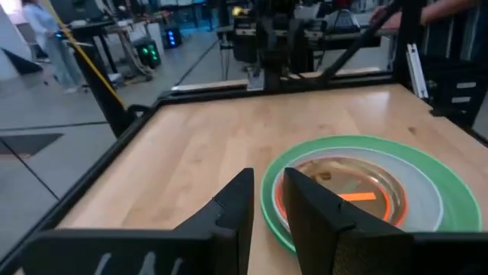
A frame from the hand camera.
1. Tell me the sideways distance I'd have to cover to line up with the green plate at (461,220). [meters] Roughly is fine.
Maybe 0.23 m to the right.
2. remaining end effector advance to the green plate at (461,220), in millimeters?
That'd be 130 mm.
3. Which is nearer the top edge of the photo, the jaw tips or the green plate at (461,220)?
The jaw tips are nearer the top of the photo than the green plate at (461,220).
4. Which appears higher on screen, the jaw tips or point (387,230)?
The jaw tips are higher in the frame.
